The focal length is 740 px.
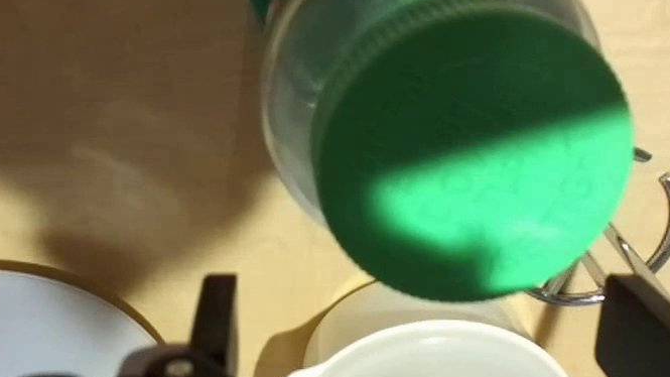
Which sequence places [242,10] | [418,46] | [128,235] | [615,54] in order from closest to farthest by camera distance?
[418,46] < [242,10] < [615,54] < [128,235]

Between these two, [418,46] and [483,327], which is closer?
[418,46]

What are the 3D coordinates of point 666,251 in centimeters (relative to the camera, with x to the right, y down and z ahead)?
(24.8, 4.8, 57.4)

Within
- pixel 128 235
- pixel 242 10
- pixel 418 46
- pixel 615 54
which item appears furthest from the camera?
pixel 128 235

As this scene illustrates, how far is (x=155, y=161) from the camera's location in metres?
0.517

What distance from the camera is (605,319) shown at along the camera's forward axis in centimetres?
16.2

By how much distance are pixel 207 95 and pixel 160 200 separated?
8.8 cm

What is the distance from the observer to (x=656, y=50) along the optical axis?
1.667 feet

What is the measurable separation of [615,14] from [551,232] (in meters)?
0.397

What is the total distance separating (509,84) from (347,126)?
0.029 meters

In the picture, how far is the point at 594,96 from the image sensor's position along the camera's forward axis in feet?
0.432

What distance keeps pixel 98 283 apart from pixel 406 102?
0.476 meters

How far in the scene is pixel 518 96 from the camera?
0.431 feet

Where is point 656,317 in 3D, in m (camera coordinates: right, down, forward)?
(0.059, 0.024, 0.140)

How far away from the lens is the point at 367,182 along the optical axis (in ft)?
0.448

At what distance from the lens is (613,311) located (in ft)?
0.519

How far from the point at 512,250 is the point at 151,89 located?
1.286 feet

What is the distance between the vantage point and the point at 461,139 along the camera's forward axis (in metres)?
0.134

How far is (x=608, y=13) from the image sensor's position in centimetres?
49.5

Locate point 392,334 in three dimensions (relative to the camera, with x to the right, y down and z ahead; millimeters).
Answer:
(38, 97, 493)

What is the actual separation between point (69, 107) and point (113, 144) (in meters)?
0.039

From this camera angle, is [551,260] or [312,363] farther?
[312,363]

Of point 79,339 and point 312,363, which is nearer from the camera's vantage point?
point 79,339
